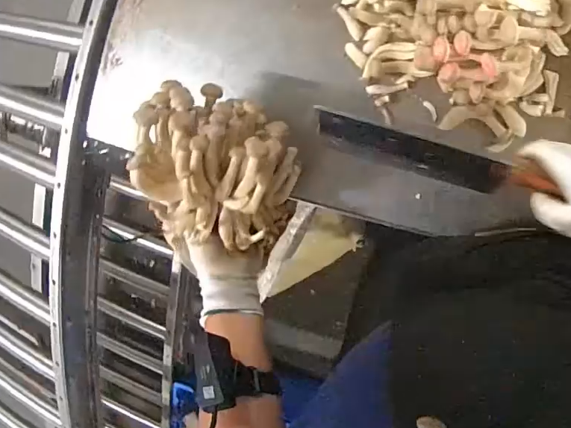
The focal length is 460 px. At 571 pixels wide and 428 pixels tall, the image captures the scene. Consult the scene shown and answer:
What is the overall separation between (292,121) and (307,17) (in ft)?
0.432

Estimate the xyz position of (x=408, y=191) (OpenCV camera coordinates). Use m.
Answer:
(0.148, -0.027, 0.539)

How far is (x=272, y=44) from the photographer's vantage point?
55.6 cm

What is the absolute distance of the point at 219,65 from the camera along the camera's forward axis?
1.920 feet

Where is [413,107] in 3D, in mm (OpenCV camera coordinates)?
(148, -126, 516)

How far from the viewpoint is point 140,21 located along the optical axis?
602mm

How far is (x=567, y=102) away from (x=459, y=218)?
0.201 meters

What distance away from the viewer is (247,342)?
17.62 inches

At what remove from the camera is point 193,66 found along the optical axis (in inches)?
23.32

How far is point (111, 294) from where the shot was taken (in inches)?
67.06

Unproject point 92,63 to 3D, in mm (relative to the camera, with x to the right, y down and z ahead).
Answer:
(-307, -212, 630)

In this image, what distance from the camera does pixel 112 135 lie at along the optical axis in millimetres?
639

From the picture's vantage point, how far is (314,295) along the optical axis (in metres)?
1.486

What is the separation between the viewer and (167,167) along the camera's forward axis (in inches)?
18.03

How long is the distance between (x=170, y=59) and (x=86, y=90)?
0.154 metres
